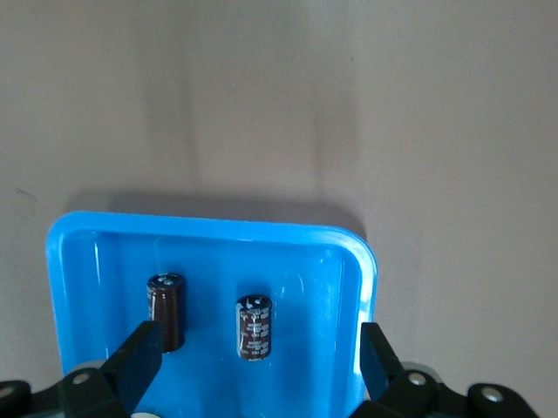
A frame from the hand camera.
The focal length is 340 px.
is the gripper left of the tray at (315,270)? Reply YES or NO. YES.
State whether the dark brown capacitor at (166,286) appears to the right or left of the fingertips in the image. left
